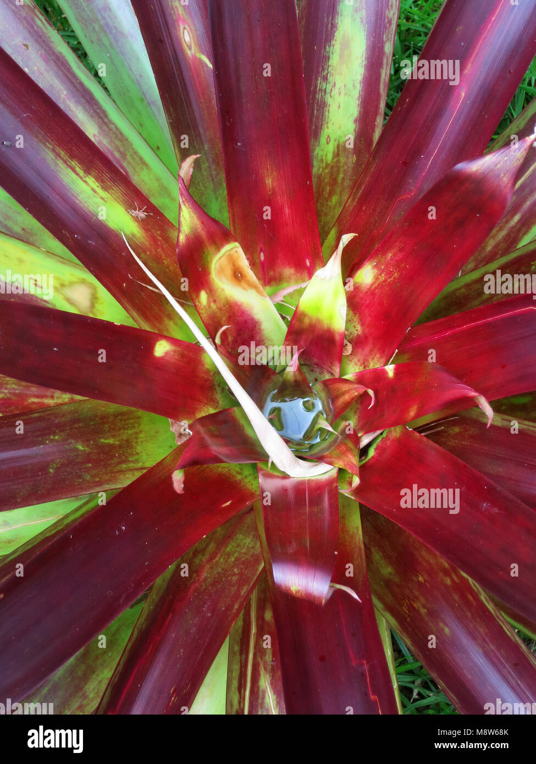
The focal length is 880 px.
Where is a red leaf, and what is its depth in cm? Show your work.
Position in the image: (425, 253)
Endpoints: (342, 372), (526, 138)
Apparent size = √((526 − 342)² + (372 − 138)²) = 298 px
Physical size ≈ 26.0 cm
Distance from the camera = focal length × physical size ÷ apparent size = 880 × 26.0 ÷ 298 = 76.8 cm
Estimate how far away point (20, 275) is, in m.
0.918
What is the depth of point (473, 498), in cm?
74.3
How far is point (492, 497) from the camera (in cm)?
73.9
